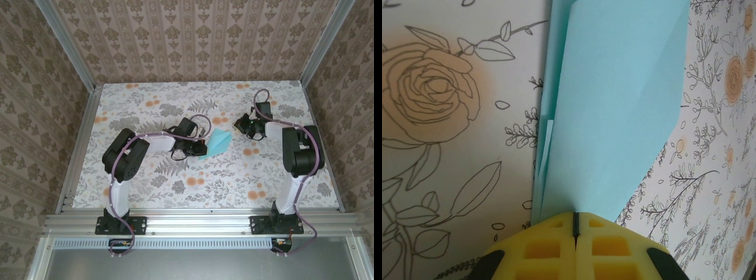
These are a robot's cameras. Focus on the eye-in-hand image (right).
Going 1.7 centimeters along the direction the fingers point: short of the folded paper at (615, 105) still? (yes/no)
yes
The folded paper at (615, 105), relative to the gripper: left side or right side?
Right, as far as I can tell.
